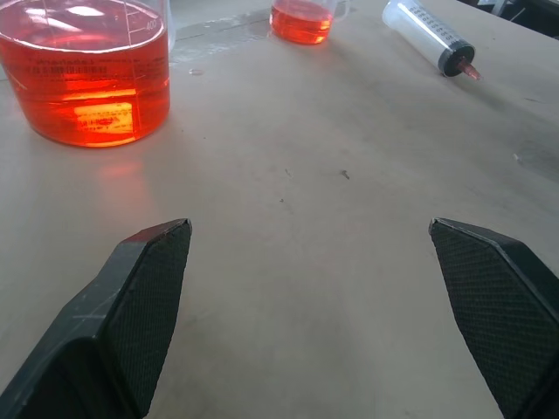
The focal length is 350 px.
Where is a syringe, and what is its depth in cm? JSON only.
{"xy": [439, 44], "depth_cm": 32.4}
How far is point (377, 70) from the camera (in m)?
0.307
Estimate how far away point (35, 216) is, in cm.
14.4
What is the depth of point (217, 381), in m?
0.109
